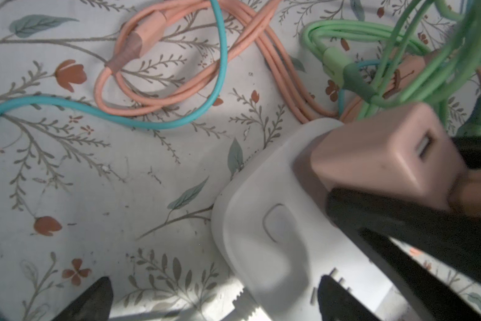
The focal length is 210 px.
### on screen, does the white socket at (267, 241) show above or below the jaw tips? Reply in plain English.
In the camera image, the white socket at (267, 241) is above the jaw tips.

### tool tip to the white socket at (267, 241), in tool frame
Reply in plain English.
2.6 cm right, 1.4 cm up and 1.3 cm forward to reach the white socket at (267, 241).

